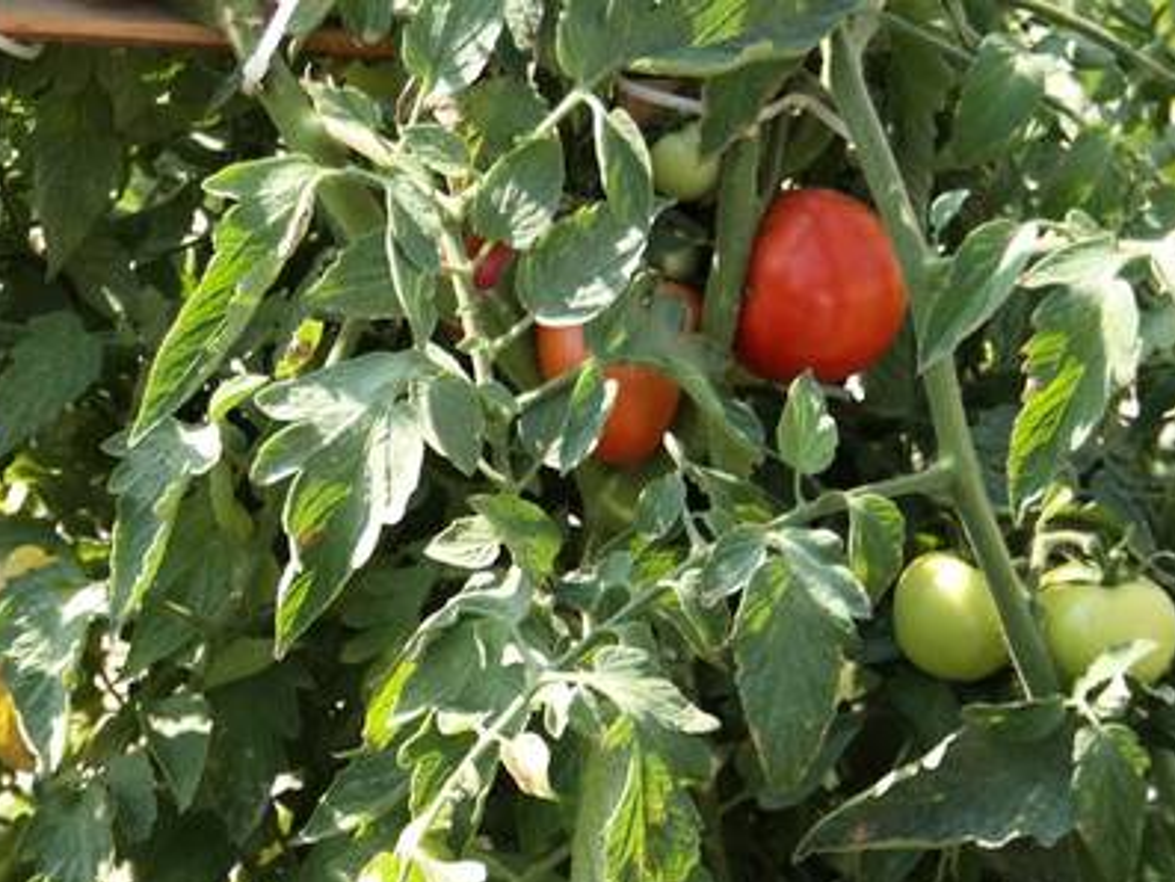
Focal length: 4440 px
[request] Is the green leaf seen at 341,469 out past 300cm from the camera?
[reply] No.
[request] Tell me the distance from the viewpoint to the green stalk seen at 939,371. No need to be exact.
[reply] Depth: 166cm.
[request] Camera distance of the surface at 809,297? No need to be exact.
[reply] The surface at 809,297 sits about 174cm away.
